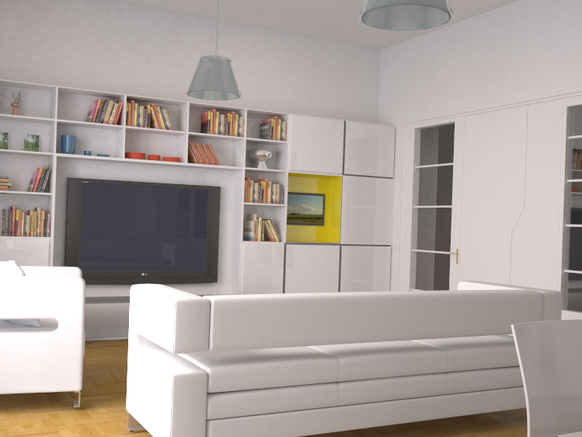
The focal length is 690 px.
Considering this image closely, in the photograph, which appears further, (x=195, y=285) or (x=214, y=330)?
(x=195, y=285)

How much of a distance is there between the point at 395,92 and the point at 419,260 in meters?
2.10

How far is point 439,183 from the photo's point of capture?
9.15 meters

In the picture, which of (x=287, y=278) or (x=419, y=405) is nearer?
(x=419, y=405)

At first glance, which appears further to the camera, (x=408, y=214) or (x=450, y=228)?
(x=450, y=228)

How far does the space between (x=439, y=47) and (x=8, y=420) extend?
5.96m

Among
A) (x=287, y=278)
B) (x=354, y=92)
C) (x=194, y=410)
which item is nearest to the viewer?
(x=194, y=410)

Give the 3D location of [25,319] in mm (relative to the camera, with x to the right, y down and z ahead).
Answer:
(-1716, 650, 4424)

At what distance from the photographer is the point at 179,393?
3.25 m

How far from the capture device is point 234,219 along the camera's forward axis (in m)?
7.74

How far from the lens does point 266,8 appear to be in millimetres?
7337

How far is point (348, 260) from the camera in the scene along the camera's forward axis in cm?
821

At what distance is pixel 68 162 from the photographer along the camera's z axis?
697 cm

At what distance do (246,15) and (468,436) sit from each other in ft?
17.0

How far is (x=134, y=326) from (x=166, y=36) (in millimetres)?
4550

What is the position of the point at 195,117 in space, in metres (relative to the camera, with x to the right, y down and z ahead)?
(-1.06, -1.11, 7.61)

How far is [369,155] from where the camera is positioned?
8.34 metres

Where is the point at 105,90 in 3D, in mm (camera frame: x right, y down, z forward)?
(-1952, -1343, 7226)

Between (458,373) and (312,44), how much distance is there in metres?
5.33

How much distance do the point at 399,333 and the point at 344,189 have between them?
4.44 meters

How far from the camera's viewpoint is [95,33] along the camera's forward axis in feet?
23.6

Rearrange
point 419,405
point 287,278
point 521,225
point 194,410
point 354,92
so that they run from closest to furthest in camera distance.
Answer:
point 194,410 < point 419,405 < point 521,225 < point 287,278 < point 354,92

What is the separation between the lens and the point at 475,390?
414 cm
